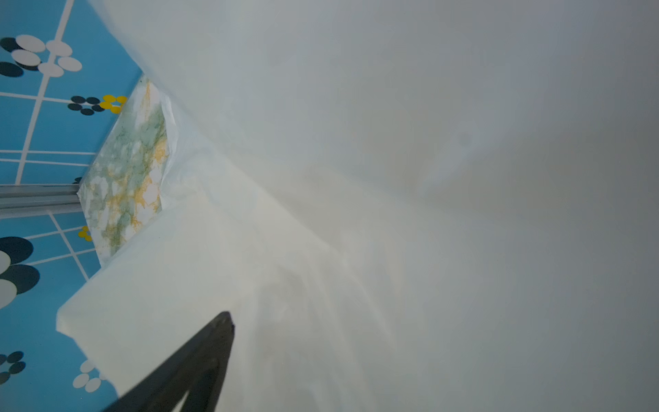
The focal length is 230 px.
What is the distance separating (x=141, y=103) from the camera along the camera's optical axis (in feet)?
1.054

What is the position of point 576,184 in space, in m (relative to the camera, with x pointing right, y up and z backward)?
(0.134, 0.003, -0.133)

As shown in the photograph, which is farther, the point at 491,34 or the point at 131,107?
the point at 131,107

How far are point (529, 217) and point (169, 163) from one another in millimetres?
371

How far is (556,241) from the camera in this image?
0.455ft

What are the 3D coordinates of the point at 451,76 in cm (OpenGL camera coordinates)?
(7.3, 7.2, -15.8)

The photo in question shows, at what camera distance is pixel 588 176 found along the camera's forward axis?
131 millimetres

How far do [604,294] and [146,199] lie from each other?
47.1cm

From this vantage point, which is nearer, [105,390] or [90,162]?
[105,390]

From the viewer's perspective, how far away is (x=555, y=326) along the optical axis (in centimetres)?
14.1

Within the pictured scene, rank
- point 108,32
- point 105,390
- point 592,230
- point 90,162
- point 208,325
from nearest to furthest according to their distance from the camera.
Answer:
point 208,325 < point 592,230 < point 108,32 < point 105,390 < point 90,162

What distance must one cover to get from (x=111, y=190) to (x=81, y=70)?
0.527ft

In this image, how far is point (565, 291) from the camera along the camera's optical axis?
13.8 cm

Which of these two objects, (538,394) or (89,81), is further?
(89,81)

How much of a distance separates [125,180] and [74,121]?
0.423ft

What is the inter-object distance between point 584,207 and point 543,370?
9.8cm

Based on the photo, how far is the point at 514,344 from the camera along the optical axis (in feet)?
0.490

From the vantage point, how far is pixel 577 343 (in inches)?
5.40

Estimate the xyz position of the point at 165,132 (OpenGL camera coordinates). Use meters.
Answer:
(-0.231, 0.070, -0.300)

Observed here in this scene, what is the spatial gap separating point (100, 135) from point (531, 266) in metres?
0.616

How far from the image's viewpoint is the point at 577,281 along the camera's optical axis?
5.35 inches

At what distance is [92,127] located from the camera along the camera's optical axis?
386mm

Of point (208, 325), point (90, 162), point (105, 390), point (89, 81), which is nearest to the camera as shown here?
point (208, 325)
